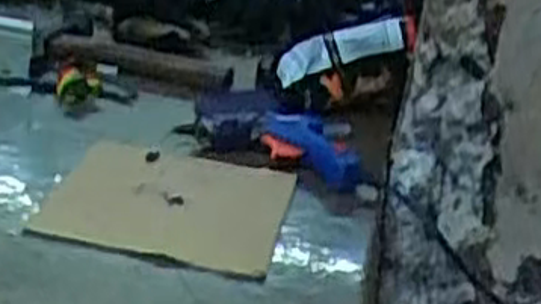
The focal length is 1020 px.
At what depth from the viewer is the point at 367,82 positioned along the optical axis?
911 millimetres

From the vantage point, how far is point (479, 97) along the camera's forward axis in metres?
0.722

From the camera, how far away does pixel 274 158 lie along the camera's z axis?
772 millimetres

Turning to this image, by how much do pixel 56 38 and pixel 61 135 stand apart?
0.216 metres

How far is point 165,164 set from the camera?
745 millimetres

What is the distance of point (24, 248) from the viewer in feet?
1.998

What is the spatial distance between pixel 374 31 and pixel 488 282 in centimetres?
25.6

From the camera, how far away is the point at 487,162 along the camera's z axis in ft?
2.411

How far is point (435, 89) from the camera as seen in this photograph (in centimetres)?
76.7

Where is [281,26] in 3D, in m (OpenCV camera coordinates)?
(0.012, -0.140, 1.160)

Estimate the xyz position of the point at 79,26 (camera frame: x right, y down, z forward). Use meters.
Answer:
(-0.196, -0.129, 1.040)

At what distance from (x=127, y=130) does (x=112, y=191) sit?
5.42 inches

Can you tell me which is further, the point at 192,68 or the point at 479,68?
the point at 192,68

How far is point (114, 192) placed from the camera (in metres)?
0.696

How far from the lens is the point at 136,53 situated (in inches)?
38.74

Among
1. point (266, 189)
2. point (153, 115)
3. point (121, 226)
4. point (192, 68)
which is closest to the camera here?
point (121, 226)

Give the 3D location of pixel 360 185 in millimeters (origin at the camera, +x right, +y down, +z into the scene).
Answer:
(66, 25, 769)

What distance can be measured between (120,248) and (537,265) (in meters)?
0.306

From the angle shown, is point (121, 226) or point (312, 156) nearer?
point (121, 226)

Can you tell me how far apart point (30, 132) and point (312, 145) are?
225mm

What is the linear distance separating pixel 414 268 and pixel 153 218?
0.233 m

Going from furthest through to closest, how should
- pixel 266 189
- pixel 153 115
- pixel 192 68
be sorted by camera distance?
pixel 192 68 → pixel 153 115 → pixel 266 189

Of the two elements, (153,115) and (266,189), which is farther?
(153,115)
